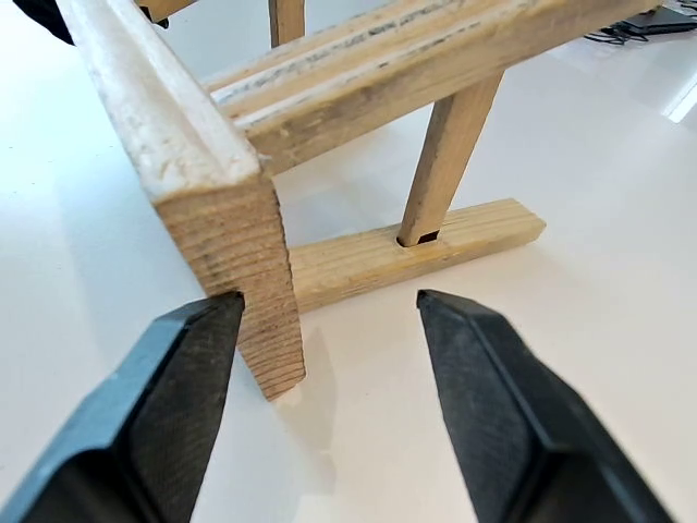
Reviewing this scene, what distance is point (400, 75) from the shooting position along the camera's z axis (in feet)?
0.305

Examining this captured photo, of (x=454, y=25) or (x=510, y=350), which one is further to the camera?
(x=454, y=25)

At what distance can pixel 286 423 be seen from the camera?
0.547 feet

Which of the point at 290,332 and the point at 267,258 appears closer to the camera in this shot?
the point at 267,258

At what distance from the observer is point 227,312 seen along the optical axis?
9.0 centimetres

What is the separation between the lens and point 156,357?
0.063 meters

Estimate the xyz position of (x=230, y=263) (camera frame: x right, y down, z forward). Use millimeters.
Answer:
(-31, -5, 93)

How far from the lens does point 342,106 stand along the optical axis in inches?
3.67

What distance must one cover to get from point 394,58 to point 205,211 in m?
0.067

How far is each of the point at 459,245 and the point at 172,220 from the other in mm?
196

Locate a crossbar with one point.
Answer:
(445, 151)

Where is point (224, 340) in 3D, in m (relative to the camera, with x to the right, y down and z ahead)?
(-0.031, 0.016, 0.088)

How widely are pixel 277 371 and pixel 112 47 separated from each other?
0.443ft

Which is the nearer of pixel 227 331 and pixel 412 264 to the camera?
pixel 227 331

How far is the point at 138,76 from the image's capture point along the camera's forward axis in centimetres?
9.7

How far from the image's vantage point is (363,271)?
0.685ft

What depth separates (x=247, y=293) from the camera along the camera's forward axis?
0.105 meters
